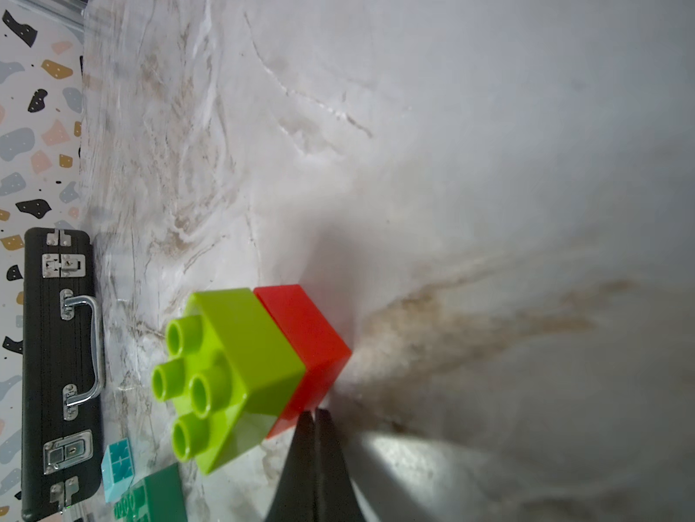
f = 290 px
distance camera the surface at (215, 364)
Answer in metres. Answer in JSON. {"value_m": 0.068}
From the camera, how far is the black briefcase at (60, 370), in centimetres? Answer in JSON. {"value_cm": 29.2}
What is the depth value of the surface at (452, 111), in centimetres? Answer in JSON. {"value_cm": 7.4}
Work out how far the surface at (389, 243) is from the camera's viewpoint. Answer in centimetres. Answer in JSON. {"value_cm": 8.4}
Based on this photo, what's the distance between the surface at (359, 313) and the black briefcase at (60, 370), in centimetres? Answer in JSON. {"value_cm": 39.5}
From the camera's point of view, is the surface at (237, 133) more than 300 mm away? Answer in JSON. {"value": false}
